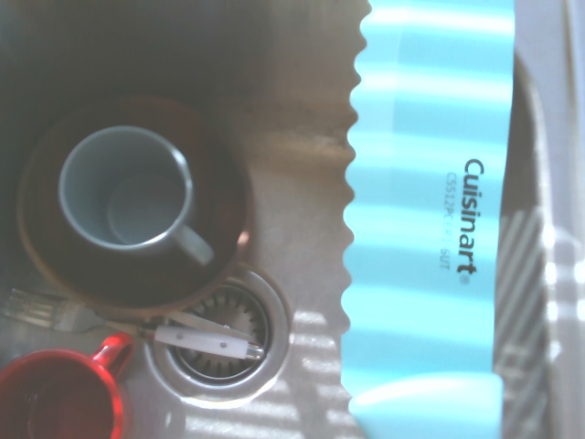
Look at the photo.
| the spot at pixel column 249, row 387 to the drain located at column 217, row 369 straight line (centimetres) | 4 |
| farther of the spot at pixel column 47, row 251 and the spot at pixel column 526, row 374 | spot at pixel column 47, row 251 |
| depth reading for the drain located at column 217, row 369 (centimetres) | 47 |
